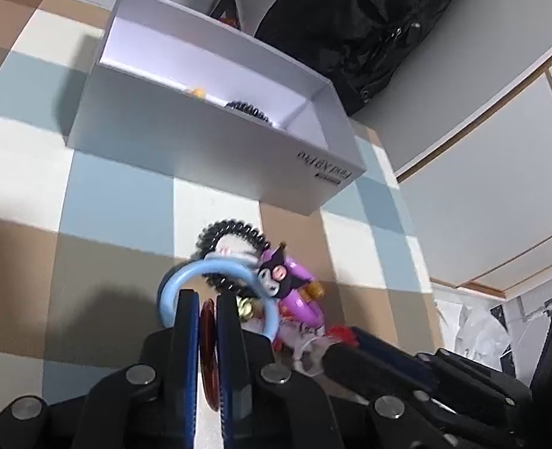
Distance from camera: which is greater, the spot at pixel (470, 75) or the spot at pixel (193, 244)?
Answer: spot at pixel (470, 75)
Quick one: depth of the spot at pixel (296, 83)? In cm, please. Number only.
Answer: 28.5
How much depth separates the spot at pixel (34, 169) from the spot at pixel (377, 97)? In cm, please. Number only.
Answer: 44.9
